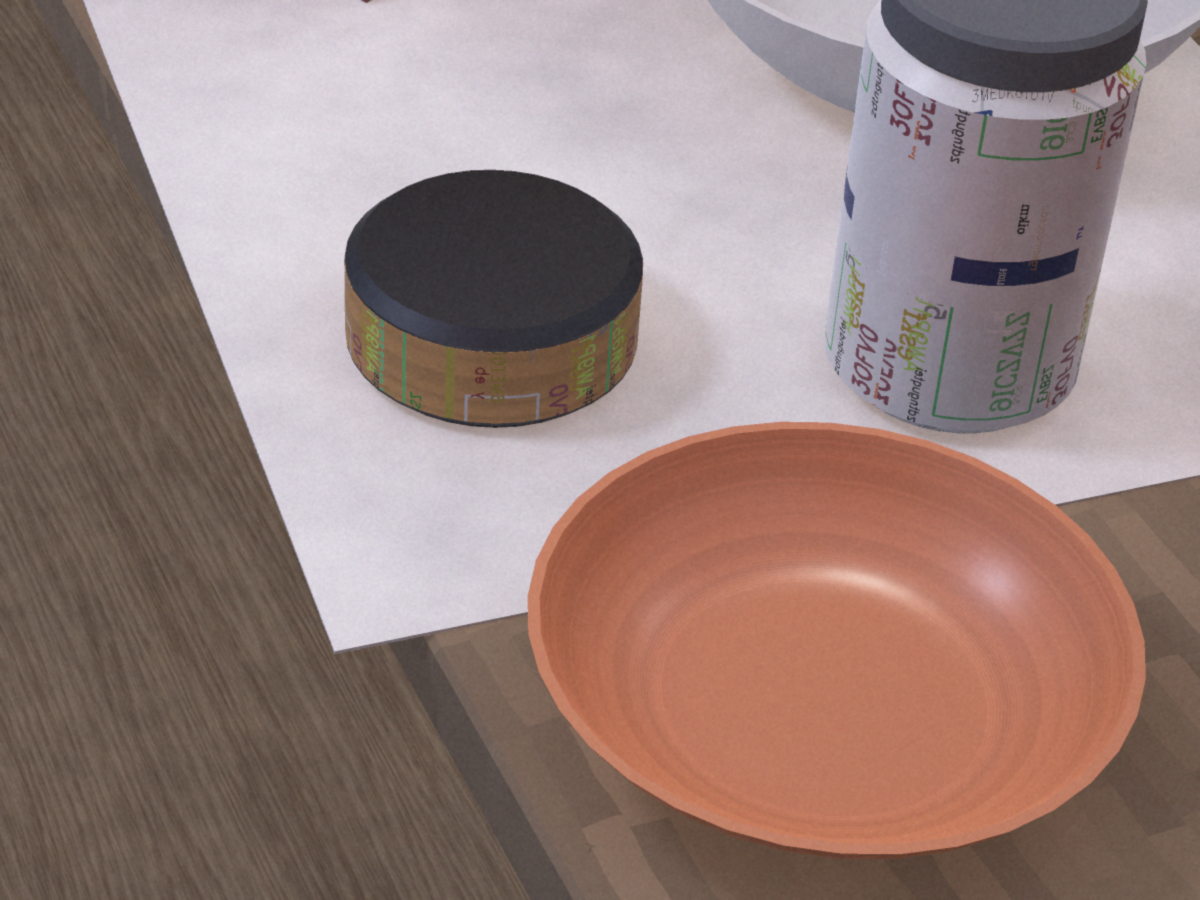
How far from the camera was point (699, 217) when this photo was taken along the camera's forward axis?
0.822m

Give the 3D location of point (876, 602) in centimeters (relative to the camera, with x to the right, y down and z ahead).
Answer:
(7.2, 4.0, 68.6)

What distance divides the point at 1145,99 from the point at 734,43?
0.462 feet

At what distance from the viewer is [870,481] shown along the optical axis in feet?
2.290

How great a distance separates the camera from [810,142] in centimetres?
85.8

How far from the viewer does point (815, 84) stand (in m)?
0.834

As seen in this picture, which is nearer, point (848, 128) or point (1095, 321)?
point (1095, 321)

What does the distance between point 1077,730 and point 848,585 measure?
0.266 feet

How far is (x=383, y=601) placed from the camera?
68.2 cm

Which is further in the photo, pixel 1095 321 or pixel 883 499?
pixel 1095 321

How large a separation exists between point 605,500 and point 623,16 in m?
0.288

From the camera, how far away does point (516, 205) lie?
76.1cm

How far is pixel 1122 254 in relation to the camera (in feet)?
2.687

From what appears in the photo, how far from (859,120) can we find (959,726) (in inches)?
6.65

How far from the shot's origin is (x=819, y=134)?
862mm

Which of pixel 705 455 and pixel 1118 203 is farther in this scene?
pixel 1118 203

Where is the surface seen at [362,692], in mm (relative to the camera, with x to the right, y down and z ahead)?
(-147, 150, 1623)
